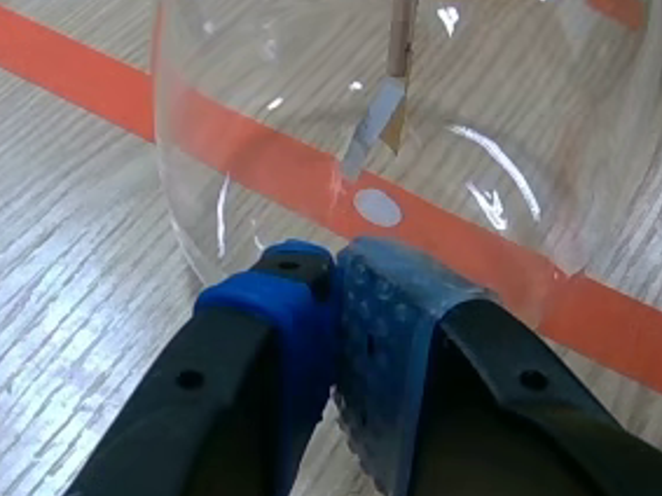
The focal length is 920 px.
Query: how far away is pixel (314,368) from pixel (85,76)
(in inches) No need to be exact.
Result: 5 inches
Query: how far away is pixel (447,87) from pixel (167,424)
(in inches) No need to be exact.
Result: 3 inches
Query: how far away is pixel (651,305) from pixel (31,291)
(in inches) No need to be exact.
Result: 5 inches
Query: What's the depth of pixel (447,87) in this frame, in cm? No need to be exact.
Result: 15 centimetres
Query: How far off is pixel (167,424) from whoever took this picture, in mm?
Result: 96 millimetres
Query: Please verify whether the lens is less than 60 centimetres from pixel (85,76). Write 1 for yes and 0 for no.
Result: 1
